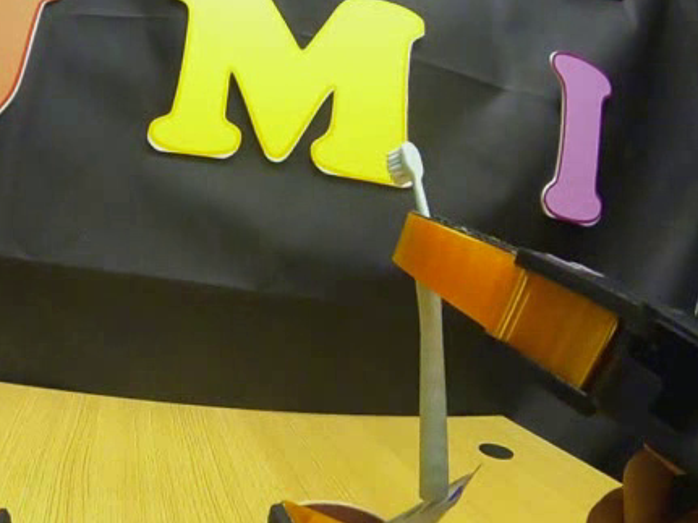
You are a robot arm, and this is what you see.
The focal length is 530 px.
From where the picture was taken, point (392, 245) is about 63.5 cm away.
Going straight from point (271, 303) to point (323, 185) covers 16.6 cm.
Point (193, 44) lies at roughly 53.7 cm from the camera.
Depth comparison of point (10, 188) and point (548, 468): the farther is point (548, 468).
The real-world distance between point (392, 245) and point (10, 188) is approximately 45.0 cm.
